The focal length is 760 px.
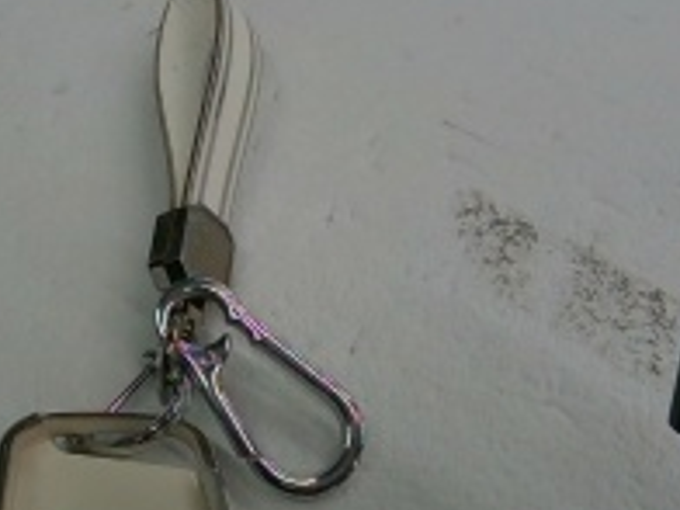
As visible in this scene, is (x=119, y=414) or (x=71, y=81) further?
(x=71, y=81)

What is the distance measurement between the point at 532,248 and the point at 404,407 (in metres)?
0.050

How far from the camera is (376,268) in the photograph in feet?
0.540

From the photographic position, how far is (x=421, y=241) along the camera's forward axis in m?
0.171

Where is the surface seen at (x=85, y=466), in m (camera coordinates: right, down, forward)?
(-0.042, 0.035, 0.119)

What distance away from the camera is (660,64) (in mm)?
215

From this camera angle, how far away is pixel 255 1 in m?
0.217

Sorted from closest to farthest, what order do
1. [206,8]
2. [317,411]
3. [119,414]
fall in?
1. [119,414]
2. [317,411]
3. [206,8]

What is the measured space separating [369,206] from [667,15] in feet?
0.378

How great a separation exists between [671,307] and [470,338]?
0.044 meters

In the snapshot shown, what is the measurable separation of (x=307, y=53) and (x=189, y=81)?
0.044 m

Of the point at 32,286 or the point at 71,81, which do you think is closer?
the point at 32,286

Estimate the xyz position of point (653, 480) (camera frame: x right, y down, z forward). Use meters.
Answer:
(0.055, 0.040, 0.143)

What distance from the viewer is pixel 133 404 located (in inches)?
5.43

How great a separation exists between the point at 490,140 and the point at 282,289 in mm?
68

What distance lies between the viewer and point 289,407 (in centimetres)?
14.3

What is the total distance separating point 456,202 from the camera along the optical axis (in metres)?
0.178

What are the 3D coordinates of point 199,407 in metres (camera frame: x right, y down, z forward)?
(-0.026, 0.029, 0.139)

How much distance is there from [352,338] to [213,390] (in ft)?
0.110

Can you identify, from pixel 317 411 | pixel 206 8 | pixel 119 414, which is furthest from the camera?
pixel 206 8

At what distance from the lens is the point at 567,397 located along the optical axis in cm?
15.1

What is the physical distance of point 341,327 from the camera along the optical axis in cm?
15.5

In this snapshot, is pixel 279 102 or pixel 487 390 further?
pixel 279 102
